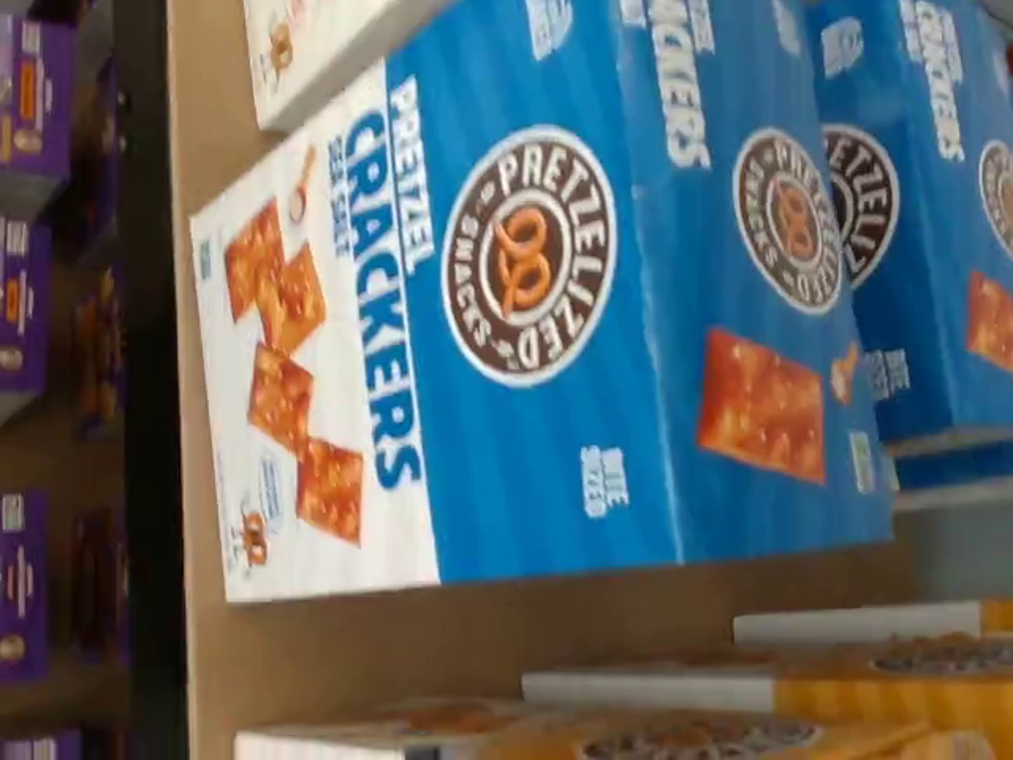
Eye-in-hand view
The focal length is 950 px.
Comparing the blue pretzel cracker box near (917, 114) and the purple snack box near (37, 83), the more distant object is the purple snack box.
